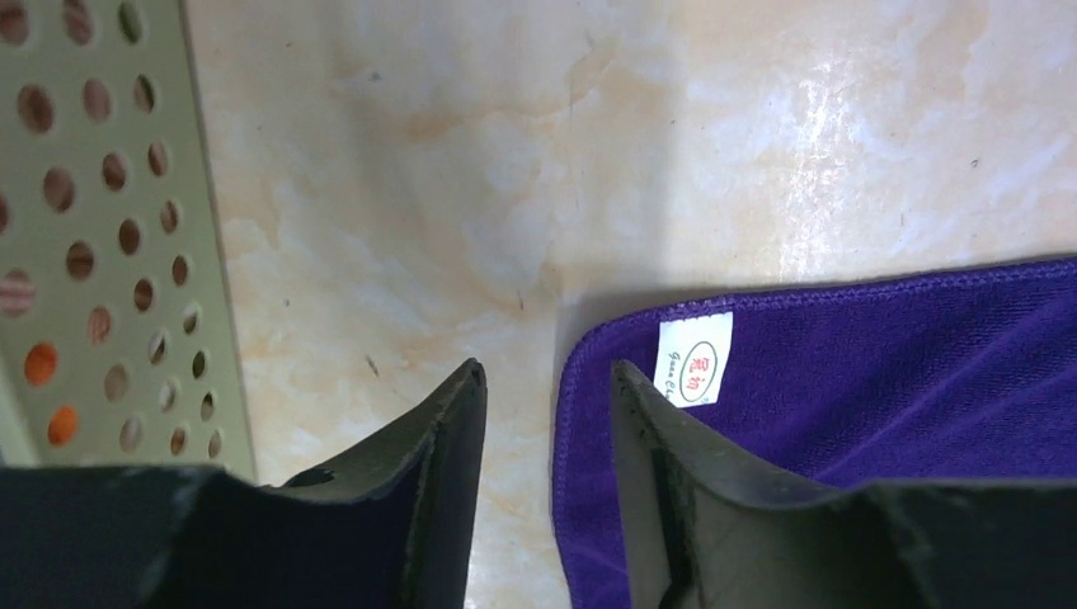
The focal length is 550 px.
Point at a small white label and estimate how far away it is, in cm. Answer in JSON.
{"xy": [694, 339], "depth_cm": 17.8}
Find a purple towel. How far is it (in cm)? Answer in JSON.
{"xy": [899, 379], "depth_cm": 18.3}
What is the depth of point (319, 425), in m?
0.196
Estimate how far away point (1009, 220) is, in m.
0.160
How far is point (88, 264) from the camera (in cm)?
11.3
